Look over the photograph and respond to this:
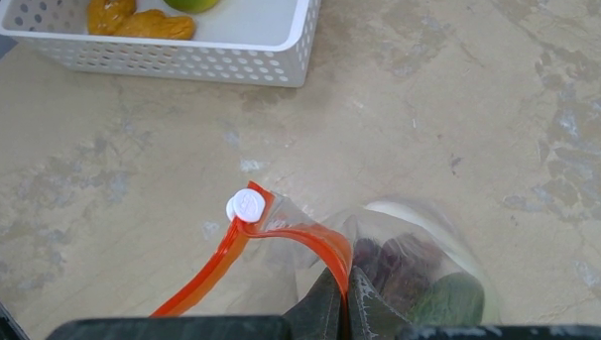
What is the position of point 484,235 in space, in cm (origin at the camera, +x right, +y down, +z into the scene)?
(15.7, 5.6, 35.3)

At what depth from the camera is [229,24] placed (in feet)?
1.552

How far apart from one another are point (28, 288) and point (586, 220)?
512 mm

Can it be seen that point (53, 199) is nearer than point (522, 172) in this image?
No

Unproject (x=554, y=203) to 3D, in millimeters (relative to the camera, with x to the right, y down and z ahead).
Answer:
(219, 29, 346)

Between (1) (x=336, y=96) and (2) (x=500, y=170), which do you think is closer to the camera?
(2) (x=500, y=170)

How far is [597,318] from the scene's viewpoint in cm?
31.4

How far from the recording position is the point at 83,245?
0.436m

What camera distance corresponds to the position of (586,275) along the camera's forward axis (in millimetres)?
324

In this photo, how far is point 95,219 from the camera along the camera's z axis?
1.449ft

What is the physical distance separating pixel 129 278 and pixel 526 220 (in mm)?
360

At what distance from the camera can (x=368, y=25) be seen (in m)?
0.439

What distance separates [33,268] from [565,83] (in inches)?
21.08

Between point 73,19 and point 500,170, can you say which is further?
point 73,19

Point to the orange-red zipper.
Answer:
(300, 238)

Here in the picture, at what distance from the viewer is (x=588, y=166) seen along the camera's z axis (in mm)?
348

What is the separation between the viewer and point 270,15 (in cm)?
46.6

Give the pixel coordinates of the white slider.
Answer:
(245, 205)

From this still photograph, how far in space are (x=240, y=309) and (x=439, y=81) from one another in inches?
10.95
